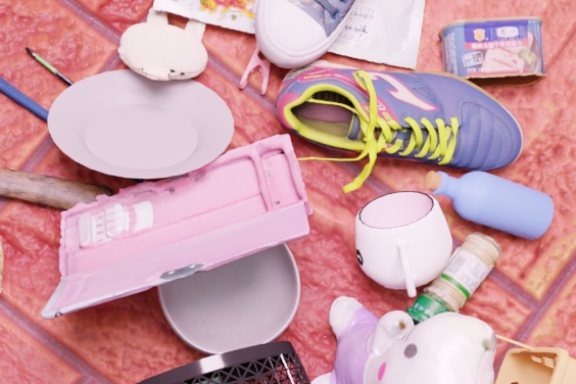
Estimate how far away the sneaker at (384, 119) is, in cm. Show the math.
Opposite edges: (276, 115), (522, 136)
Physical size across the view ≈ 23.5 cm
Size in the image = sqrt((522 - 276)^2 + (136 - 115)^2) = 247 px
Focal length ≈ 940 px
Distance from the camera = focal length * physical size / size in the image = 940 * 23.5 / 247 = 89.4 cm
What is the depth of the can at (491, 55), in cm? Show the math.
Opposite edges: (441, 54), (543, 50)
Physical size across the view ≈ 10.1 cm
Size in the image = sqrt((543 - 441)^2 + (54 - 50)^2) = 102 px
Distance from the camera = focal length * physical size / size in the image = 940 * 10.1 / 102 = 93.1 cm
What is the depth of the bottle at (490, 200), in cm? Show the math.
Opposite edges: (425, 177), (551, 222)
Physical size across the view ≈ 12.8 cm
Size in the image = sqrt((551 - 425)^2 + (222 - 177)^2) = 134 px
Distance from the camera = focal length * physical size / size in the image = 940 * 12.8 / 134 = 89.8 cm
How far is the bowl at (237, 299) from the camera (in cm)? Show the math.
Opposite edges: (165, 319), (300, 275)
Physical size across the view ≈ 13.4 cm
Size in the image = sqrt((300 - 165)^2 + (319 - 275)^2) = 142 px
Distance from the camera = focal length * physical size / size in the image = 940 * 13.4 / 142 = 88.7 cm
